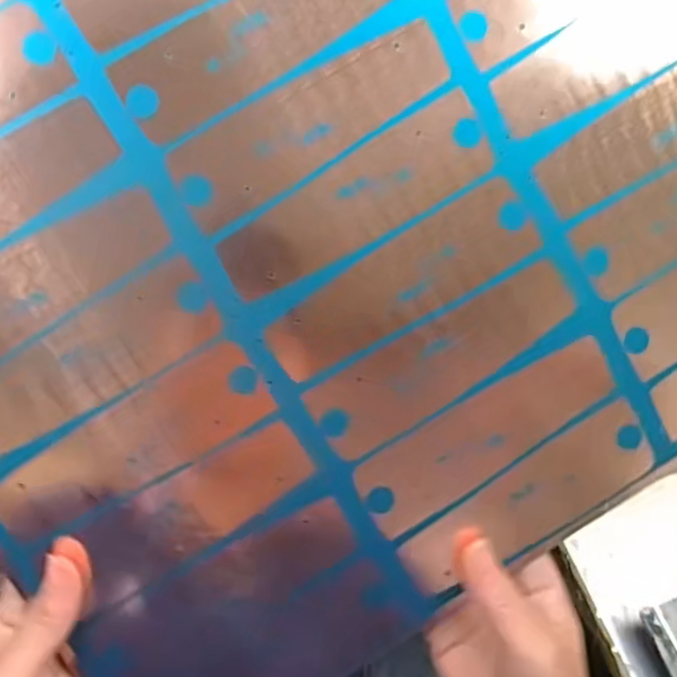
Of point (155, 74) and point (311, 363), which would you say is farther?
point (311, 363)

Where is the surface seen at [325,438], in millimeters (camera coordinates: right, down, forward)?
(-7, 45, 319)

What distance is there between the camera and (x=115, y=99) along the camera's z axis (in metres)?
0.278

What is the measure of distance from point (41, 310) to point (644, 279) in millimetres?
280

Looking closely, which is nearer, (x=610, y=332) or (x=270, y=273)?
(x=270, y=273)

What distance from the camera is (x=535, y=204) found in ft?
1.056

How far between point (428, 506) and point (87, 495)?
163mm

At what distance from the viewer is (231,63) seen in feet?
0.941

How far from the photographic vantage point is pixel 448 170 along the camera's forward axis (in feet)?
1.018

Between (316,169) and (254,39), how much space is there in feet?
0.204

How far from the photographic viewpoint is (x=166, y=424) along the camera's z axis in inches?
12.06

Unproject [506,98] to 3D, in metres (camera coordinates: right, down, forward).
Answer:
(0.076, -0.111, 0.312)

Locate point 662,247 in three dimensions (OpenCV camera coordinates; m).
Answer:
(0.153, -0.045, 0.337)

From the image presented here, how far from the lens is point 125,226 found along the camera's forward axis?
28.9cm

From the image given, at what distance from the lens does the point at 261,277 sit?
30.3cm

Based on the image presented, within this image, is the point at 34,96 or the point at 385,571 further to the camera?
the point at 385,571

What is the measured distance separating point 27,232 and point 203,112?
9.3cm

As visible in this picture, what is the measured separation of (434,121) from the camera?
0.306 metres

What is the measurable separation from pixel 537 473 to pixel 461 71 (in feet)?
0.662

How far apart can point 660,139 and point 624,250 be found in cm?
5.5

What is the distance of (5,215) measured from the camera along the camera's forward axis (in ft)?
0.916
